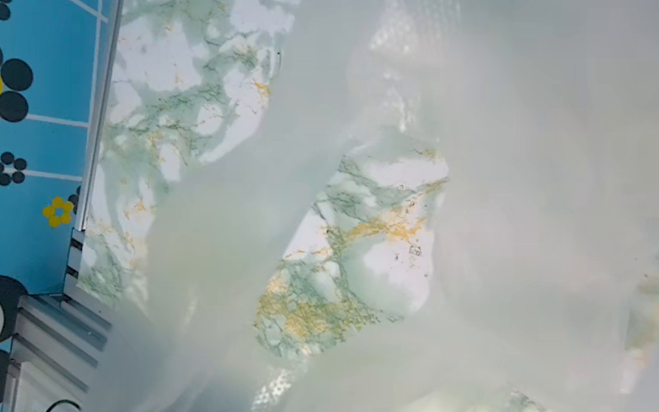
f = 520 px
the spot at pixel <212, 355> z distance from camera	17 inches
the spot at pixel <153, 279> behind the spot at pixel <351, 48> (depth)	4 inches
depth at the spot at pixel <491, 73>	13 inches
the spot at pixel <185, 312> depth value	18 inches
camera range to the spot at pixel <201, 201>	18 inches
